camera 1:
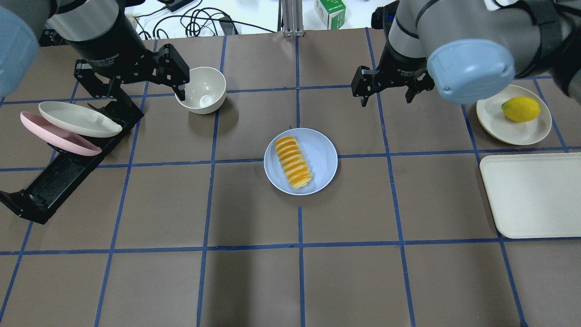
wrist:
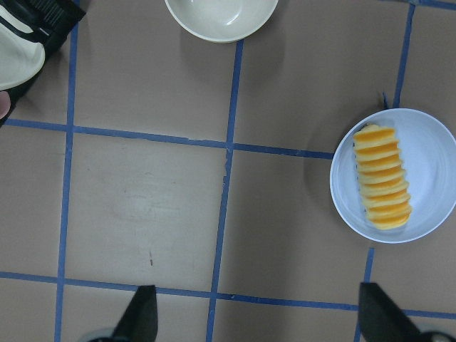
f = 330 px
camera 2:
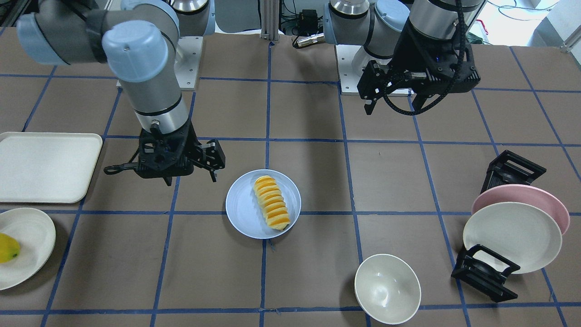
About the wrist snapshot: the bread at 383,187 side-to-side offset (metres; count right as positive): +0.203
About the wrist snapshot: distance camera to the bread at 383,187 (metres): 0.468
